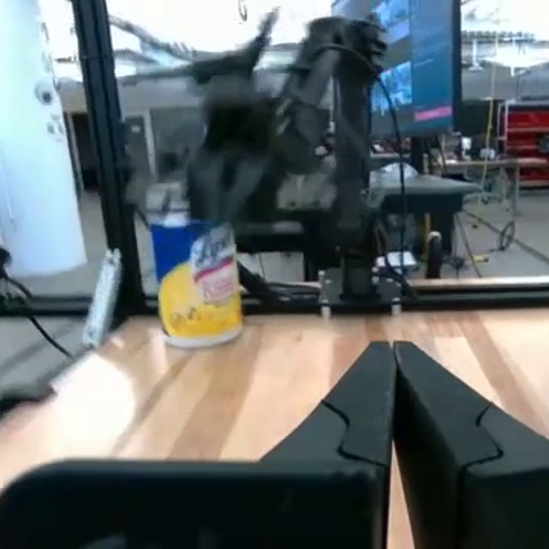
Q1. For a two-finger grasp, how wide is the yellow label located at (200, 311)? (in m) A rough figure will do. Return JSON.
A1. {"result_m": 0.10}

